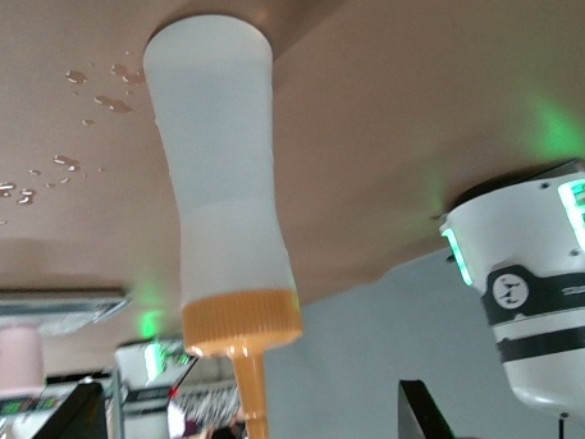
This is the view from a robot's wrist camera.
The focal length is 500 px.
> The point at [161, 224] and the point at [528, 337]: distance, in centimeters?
39.9 cm.
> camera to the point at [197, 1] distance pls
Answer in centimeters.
23.4 cm.
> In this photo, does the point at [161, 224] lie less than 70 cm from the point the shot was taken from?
Yes.
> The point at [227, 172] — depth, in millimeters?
223 mm.
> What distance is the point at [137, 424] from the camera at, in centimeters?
120.6 cm.
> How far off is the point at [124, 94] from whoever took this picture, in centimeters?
29.2 cm.
